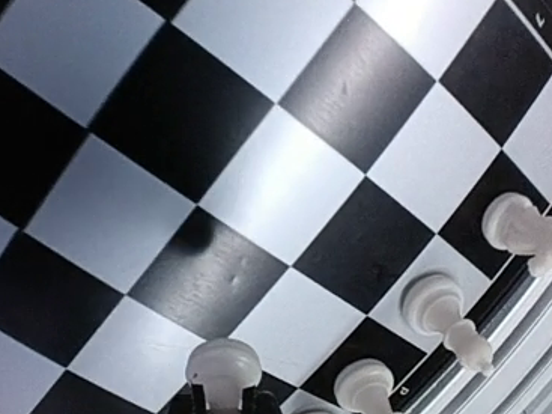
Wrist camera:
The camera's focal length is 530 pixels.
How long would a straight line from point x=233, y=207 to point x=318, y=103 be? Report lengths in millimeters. 33 mm
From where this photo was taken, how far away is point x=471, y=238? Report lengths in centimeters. 15.6 cm
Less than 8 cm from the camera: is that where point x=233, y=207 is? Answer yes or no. No
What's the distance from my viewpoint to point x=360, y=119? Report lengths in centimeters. 13.3 cm
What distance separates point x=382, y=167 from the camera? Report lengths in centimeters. 13.9 cm
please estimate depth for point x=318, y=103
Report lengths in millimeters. 128 mm
